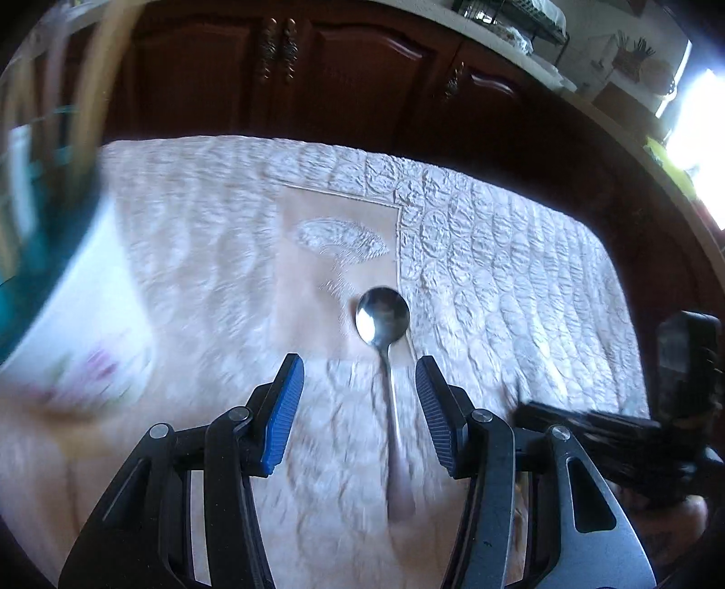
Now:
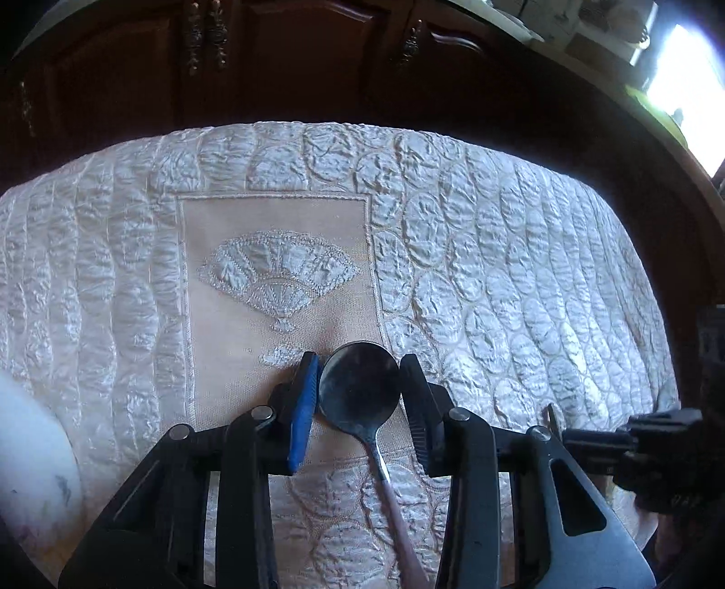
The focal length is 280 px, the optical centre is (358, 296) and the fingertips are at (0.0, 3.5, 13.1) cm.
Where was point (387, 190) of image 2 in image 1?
[413, 204]
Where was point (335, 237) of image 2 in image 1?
[377, 228]
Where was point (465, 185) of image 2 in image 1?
[467, 209]
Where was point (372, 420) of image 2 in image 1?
[386, 336]
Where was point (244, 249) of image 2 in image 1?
[319, 225]
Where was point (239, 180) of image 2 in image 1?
[323, 181]
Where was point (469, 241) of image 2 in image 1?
[465, 246]
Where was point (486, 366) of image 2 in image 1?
[465, 326]
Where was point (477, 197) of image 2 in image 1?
[475, 218]
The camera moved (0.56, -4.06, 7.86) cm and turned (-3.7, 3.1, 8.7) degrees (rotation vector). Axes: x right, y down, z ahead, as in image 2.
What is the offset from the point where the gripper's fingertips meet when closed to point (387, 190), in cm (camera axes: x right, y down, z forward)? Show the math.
Same point in image 1: (413, 204)
Lens distortion: too large to triangulate
Depth ≈ 14.5 cm
Right of the camera ≈ 1.6 cm
Down from the camera ≈ -5.8 cm
Offset = (right, down, depth) − fingertips = (1.6, -5.8, 14.5) − (0.0, 3.5, 13.1) = (1.6, -9.3, 1.4) cm
Between the fingers? no
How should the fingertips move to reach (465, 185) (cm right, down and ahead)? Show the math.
Same point in image 1: (467, 209)
Lens distortion: significant, but it mostly cancels in the depth
Corrected for the turn = (467, 209) rotated by (3.7, -3.1, -8.7) degrees = (437, 176)
Shift in x = 437 − 465 = -28 px
Pixels from centre = 437 − 358 = 79 px
Depth = (focal length × move right − pixels from centre × move ahead) ÷ shift = (280 × 0.56 − 79 × 7.86) ÷ (-28) = (156.8 − 620.94) ÷ (-28) = -464.14 ÷ (-28) = 16.6 cm
Right of the camera ≈ 7.1 cm
Down from the camera ≈ -7.4 cm
Offset = (right, down, depth) − fingertips = (7.1, -7.4, 16.6) − (0.0, 3.5, 13.1) = (7.1, -10.9, 3.5) cm
Between the fingers? no
